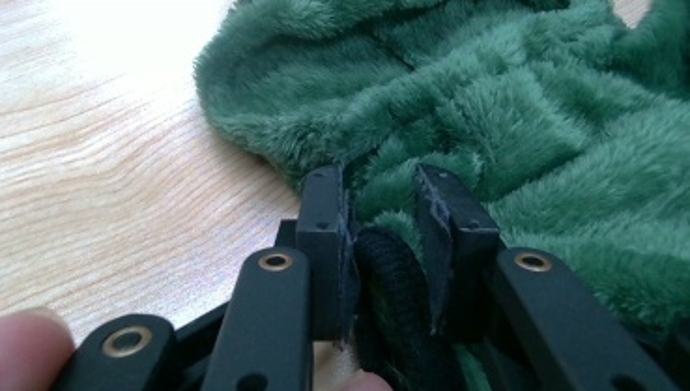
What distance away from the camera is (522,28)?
11.9 centimetres

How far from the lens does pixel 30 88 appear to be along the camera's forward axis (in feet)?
0.413

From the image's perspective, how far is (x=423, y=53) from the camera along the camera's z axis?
0.430 ft

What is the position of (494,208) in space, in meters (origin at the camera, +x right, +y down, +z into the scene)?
(0.035, 0.003, 0.095)

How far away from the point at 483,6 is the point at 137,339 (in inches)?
5.93

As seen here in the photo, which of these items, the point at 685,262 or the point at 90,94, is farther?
the point at 90,94

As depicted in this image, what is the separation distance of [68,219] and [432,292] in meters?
0.095

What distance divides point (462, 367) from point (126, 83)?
0.129 meters

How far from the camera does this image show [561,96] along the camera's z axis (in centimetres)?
10.5

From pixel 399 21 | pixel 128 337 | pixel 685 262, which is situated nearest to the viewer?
pixel 128 337

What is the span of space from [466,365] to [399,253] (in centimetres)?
2.6

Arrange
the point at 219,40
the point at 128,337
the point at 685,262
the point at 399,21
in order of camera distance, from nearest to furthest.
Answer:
1. the point at 128,337
2. the point at 685,262
3. the point at 219,40
4. the point at 399,21

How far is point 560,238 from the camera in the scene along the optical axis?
88 mm

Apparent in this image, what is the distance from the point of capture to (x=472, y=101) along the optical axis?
10.2 centimetres

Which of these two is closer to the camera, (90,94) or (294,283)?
(294,283)

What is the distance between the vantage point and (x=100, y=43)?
13.9 centimetres

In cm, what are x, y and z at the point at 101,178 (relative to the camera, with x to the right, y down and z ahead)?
(-6.9, -0.5, 11.3)

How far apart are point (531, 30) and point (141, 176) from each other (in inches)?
4.76

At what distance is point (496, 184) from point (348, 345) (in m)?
0.050

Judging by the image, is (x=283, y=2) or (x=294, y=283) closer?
(x=294, y=283)

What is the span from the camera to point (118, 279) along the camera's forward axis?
100 millimetres

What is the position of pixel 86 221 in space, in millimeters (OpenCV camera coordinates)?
(-69, 7, 106)

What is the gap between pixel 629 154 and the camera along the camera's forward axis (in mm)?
93
